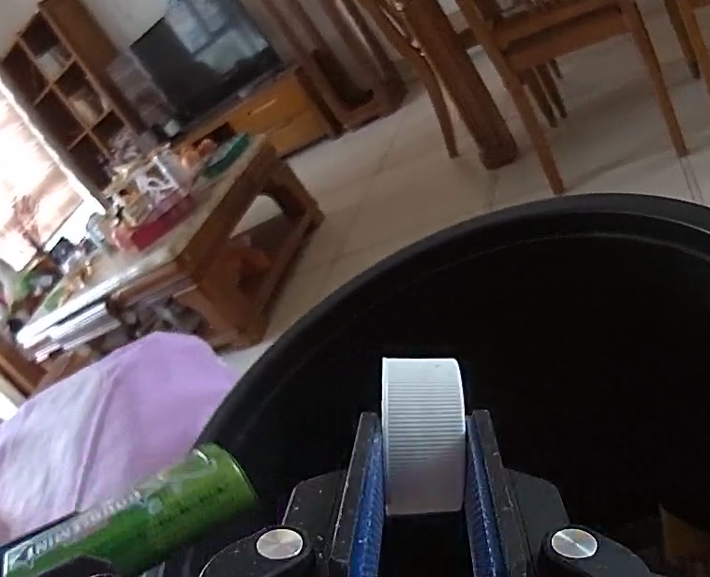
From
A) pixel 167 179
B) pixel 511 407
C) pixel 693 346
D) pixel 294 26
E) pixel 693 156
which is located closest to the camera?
pixel 693 346

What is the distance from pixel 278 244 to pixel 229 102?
1.724 meters

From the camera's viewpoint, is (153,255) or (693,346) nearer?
(693,346)

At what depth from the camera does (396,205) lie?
2206 mm

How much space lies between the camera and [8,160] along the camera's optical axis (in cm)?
389.2

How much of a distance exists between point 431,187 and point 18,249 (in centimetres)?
326.9

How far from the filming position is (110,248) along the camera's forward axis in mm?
2450

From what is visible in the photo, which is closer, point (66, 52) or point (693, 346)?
point (693, 346)

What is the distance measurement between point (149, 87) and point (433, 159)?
8.182 ft

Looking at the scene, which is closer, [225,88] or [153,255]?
[153,255]

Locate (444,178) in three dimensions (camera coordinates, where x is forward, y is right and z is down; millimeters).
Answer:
(2153, 333, -416)

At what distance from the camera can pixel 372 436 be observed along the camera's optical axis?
4.73 inches

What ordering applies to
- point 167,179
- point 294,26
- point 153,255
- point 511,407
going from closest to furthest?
point 511,407, point 153,255, point 167,179, point 294,26

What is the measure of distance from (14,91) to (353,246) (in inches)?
143.79

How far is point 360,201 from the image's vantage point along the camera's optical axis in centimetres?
244.0

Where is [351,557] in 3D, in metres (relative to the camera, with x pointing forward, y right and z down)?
(0.086, -0.001, 0.043)

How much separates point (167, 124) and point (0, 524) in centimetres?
397.6

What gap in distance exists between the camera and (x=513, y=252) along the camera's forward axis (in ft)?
0.837

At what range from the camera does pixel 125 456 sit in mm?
321

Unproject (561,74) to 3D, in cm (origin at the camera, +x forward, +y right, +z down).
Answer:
(228.1, 87.3, -93.2)

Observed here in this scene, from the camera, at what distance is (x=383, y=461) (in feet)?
0.393

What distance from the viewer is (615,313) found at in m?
0.236

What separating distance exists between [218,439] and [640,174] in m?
1.551
